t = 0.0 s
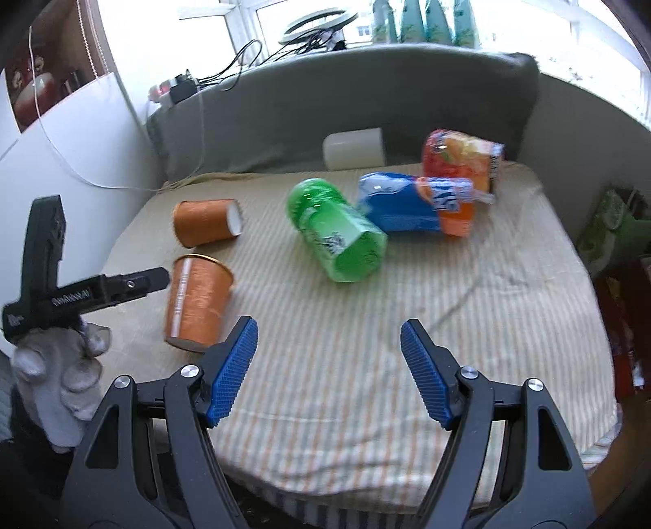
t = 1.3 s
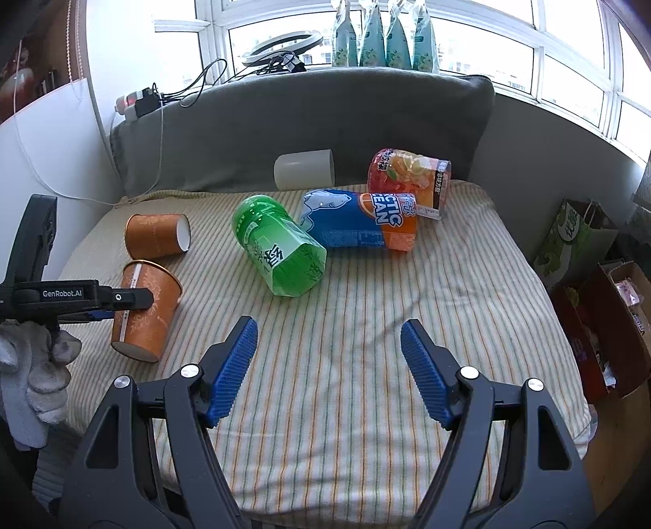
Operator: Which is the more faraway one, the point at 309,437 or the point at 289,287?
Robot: the point at 289,287
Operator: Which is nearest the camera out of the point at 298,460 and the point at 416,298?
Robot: the point at 298,460
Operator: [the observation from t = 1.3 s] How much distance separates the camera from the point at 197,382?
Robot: 6.6 centimeters
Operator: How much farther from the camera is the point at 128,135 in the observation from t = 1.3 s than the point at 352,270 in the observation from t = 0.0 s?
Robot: 17.2 centimeters
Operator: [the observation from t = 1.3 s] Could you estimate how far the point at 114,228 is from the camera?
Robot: 40.0 centimeters
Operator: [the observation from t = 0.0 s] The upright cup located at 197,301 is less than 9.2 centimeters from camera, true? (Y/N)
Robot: N
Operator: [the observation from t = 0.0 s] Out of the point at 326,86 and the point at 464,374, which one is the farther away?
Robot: the point at 326,86
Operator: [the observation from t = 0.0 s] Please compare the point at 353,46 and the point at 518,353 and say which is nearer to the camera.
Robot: the point at 518,353
